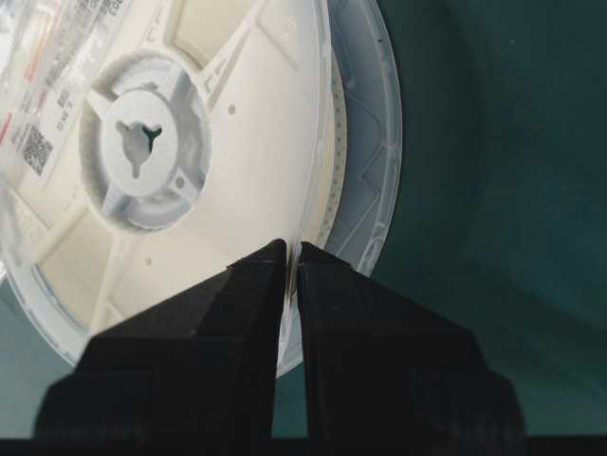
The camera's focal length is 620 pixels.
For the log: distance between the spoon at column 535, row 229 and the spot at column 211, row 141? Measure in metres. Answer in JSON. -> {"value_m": null}
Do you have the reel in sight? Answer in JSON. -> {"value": true}
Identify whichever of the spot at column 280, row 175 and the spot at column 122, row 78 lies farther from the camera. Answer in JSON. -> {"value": "spot at column 122, row 78"}
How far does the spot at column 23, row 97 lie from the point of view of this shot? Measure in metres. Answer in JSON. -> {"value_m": 0.222}
